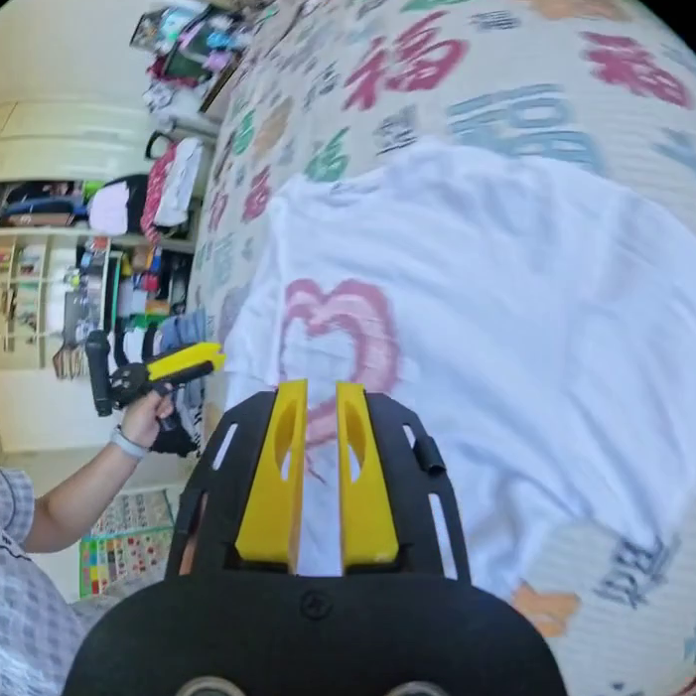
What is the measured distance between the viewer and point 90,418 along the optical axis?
6.154 feet

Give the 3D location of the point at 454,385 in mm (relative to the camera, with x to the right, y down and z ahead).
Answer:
(87, 28, 218)

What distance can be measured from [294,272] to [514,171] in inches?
11.63

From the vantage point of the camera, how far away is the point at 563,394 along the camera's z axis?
0.158 m

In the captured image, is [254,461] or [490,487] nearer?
[254,461]

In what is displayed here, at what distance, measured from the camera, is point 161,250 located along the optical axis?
1.934m

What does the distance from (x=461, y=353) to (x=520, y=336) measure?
0.162 feet

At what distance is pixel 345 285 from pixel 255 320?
22.0 cm

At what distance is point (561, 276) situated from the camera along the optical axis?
0.164 meters

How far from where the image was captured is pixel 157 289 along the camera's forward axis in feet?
7.136

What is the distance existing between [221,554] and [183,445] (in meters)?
0.871

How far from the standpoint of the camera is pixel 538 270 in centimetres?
17.5

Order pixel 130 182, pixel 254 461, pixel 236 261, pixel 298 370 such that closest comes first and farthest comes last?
pixel 254 461
pixel 298 370
pixel 236 261
pixel 130 182

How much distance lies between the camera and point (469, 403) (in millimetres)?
207

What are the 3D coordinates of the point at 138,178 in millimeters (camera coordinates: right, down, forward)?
(-1300, -1171, 1327)

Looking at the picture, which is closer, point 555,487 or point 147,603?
point 147,603

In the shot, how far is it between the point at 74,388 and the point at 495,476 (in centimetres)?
305.8

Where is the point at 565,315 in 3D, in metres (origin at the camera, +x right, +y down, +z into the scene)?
(0.149, -0.028, 0.162)

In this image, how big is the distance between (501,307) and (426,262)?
79 mm

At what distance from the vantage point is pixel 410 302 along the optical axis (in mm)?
253

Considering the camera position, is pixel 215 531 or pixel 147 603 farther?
pixel 215 531

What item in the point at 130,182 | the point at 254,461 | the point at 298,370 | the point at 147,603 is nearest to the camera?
the point at 147,603

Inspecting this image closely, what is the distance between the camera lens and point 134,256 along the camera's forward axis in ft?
6.022
